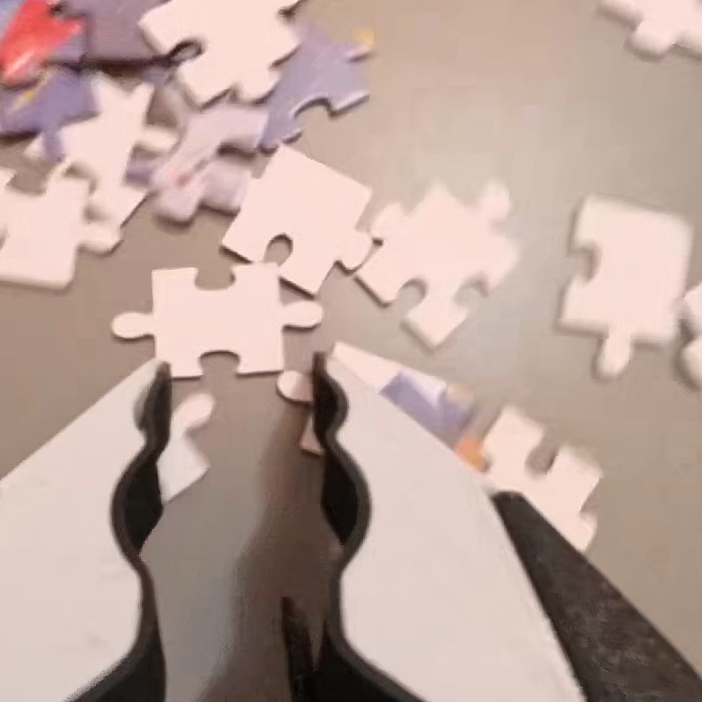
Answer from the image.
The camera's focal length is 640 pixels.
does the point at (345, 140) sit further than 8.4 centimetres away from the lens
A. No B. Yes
B. Yes
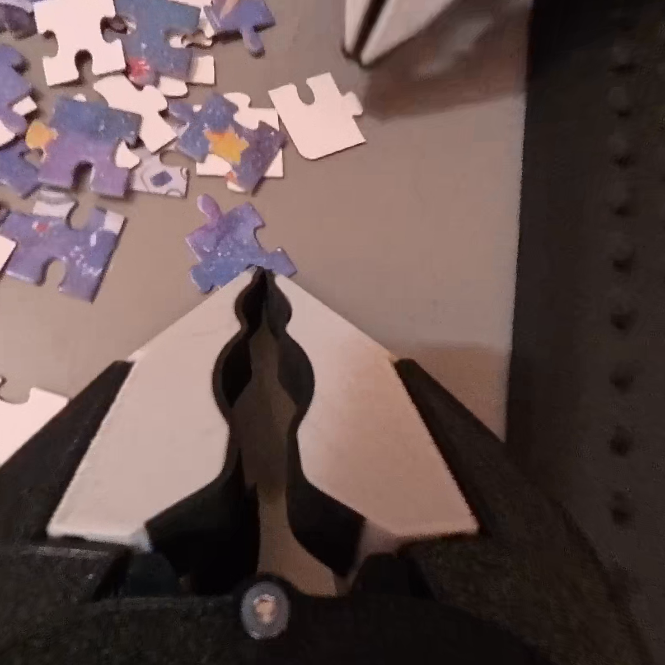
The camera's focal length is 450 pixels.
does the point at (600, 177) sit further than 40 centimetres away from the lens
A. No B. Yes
A. No
